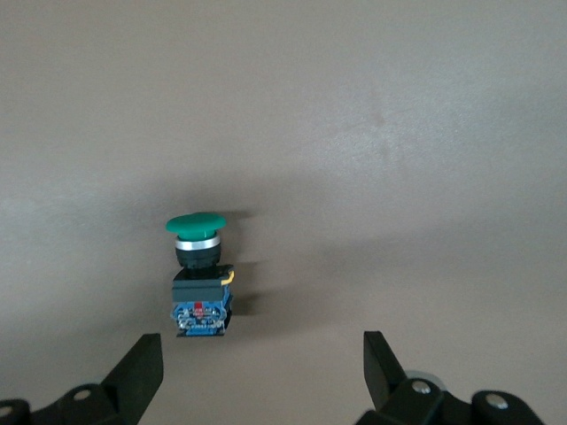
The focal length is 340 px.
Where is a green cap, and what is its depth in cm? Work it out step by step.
Pixel: (193, 227)
Opposite edges: (172, 231), (225, 221)
Size in the image = sqrt((225 - 172)^2 + (231 - 221)^2) = 54 px
Physical size ≈ 3.4 cm
Depth = focal length * physical size / size in the image = 340 * 3.4 / 54 = 21.4 cm
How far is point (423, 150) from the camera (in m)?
0.24
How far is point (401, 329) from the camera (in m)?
0.26
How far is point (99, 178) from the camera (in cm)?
24.4
